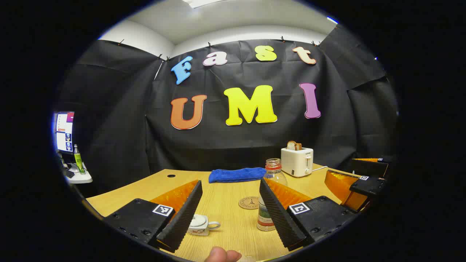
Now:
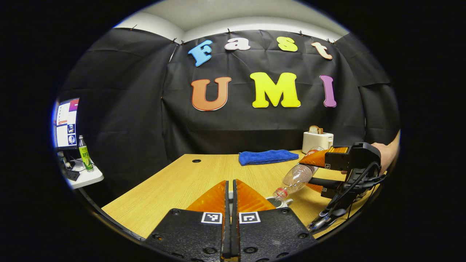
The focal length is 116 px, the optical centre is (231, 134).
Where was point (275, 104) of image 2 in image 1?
[249, 120]
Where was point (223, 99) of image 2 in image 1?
[198, 117]
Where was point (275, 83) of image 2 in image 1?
[249, 98]
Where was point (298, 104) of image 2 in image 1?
[275, 119]
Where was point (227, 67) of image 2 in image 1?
[204, 84]
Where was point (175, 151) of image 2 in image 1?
[158, 166]
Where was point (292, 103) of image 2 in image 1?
[267, 119]
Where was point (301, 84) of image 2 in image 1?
[279, 97]
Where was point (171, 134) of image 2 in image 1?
[154, 150]
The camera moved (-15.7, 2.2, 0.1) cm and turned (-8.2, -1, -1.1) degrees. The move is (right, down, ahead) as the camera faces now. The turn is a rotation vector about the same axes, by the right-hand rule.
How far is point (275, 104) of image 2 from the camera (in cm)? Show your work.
Match in image 1: (249, 120)
Lens distortion: too large to triangulate
Depth ≈ 69.9 cm
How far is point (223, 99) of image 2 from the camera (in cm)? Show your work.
Match in image 1: (198, 117)
Lens distortion: too large to triangulate
Depth ≈ 74.5 cm
